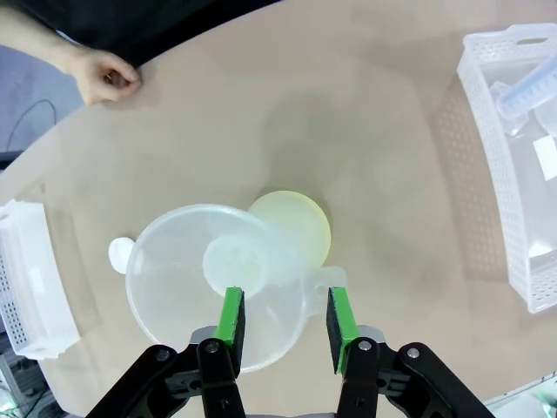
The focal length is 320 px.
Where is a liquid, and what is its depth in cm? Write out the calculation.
Location: (305, 223)
Edge pixels: (267, 194), (329, 248)
Apparent span = √((329 - 267)² + (248 - 194)²) = 82 px
Physical span ≈ 9.1 cm
Depth = focal length × physical span / apparent span = 320 × 9.1 / 82 = 35.5 cm
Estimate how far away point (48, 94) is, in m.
1.579
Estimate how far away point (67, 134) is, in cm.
45.0
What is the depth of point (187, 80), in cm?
38.3
